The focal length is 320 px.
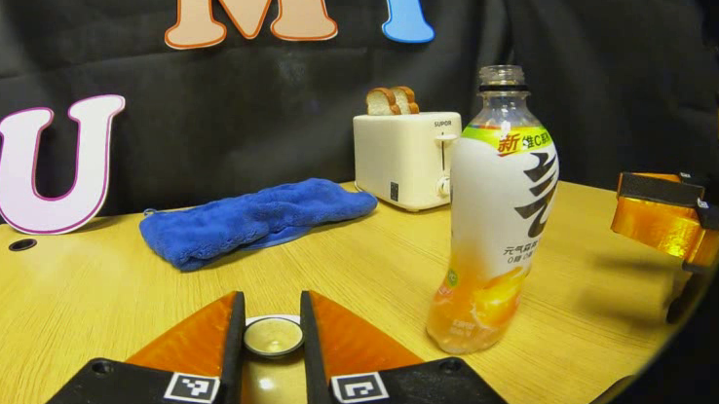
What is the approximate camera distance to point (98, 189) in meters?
0.37

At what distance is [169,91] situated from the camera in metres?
0.44

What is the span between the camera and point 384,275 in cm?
29.8

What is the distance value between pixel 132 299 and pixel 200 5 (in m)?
0.56

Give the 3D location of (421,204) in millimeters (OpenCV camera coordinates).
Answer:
(94, 7, 464)

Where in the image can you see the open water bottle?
(500, 211)

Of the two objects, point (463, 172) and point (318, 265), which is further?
point (318, 265)

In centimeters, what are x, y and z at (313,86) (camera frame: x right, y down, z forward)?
(-8.4, -26.1, 57.7)

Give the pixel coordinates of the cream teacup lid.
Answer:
[274,399]

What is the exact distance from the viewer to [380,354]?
0.316 ft

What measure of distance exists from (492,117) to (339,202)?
1.062 ft

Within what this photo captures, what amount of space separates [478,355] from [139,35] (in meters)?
0.67

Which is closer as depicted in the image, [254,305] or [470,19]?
[254,305]

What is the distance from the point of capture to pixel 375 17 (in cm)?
59.7

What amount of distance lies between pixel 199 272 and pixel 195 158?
0.31m

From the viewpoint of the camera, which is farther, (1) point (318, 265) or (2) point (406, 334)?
(1) point (318, 265)

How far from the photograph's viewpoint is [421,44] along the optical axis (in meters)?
0.68

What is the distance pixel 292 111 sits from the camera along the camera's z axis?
0.57 meters

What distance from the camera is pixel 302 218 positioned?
403 millimetres
